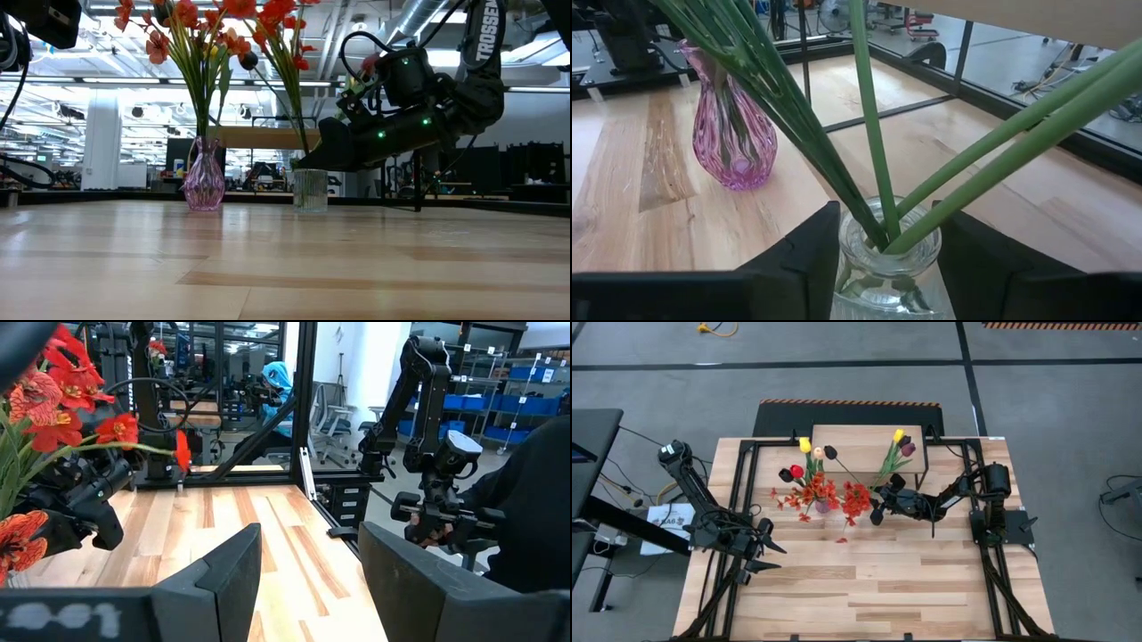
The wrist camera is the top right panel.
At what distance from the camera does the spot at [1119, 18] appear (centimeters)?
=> Around 6.8 cm.
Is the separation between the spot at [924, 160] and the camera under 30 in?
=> Yes
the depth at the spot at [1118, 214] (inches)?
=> I'd estimate 8.3 in.
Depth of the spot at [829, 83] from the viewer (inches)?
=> Its depth is about 16.9 in.
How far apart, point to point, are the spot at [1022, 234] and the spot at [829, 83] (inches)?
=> It's about 12.7 in.
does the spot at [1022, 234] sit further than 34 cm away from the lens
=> No
